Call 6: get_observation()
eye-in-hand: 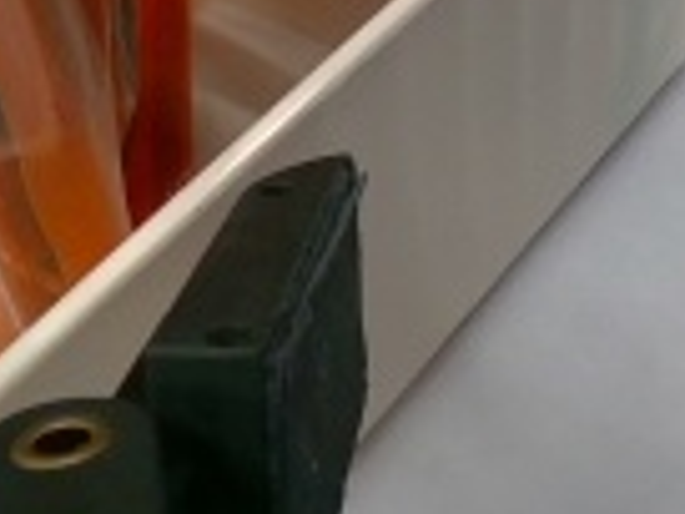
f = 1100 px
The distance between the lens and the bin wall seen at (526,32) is 16.0 cm.
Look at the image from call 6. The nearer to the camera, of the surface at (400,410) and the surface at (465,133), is the surface at (465,133).
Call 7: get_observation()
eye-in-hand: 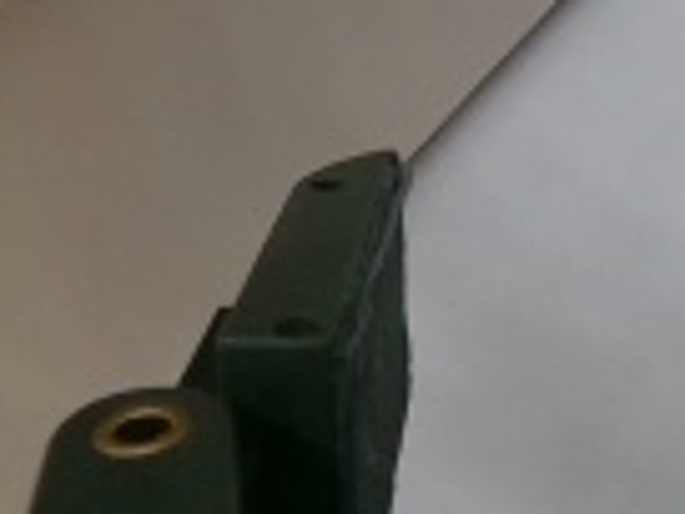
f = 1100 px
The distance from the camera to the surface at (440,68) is 17.1 cm.
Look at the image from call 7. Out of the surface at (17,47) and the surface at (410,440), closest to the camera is the surface at (17,47).
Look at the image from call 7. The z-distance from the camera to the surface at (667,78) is 19.0 cm.
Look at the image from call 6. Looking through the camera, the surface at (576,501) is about 18.5 cm away.
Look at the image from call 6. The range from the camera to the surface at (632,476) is 18.6 cm.
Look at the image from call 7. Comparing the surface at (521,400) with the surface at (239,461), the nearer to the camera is the surface at (239,461).
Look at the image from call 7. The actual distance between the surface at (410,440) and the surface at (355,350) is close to 9.3 cm.
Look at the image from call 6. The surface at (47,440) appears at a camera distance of 7.2 cm.
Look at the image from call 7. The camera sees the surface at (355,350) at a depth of 7.4 cm.
